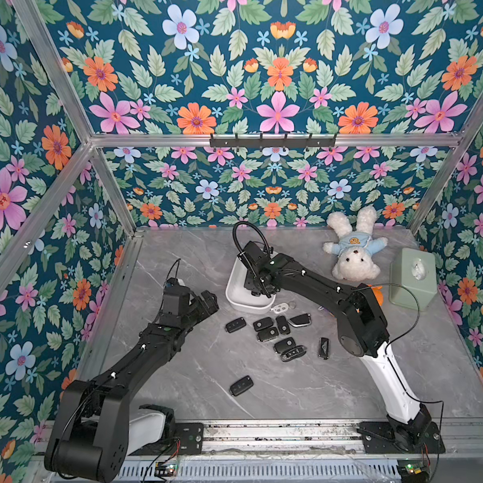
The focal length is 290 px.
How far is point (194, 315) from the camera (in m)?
0.782
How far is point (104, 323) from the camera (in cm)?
100.6
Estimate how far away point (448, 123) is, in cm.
93.1
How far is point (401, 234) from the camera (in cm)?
123.1
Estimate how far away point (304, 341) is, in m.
0.919
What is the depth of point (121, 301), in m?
1.029
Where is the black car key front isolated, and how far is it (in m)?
(243, 384), 0.827 m
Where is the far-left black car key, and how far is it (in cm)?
(231, 326), 94.1 cm
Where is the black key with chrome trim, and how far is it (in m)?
(292, 354), 0.875 m
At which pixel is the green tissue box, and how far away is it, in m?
(413, 279), 0.961 m
